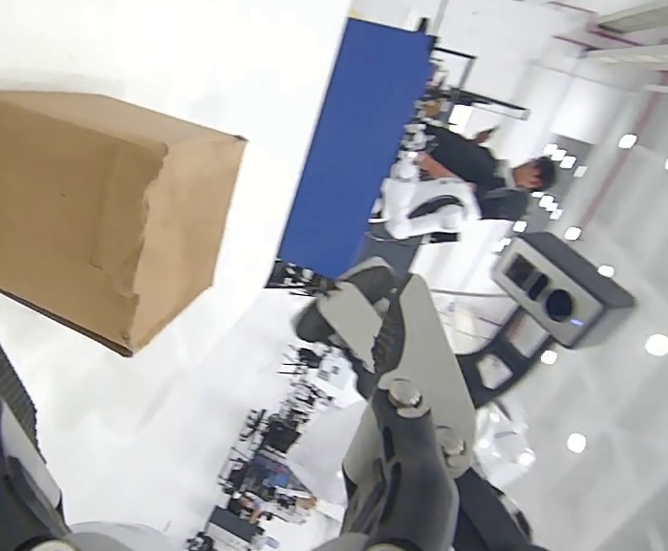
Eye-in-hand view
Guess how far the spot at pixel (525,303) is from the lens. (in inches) roughly 11.4 in
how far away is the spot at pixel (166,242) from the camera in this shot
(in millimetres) roughly 166 mm
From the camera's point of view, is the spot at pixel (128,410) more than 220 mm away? yes
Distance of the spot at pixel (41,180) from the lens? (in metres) roughly 0.147 m
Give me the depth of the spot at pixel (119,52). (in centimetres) roughly 21.3 cm
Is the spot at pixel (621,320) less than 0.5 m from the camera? yes
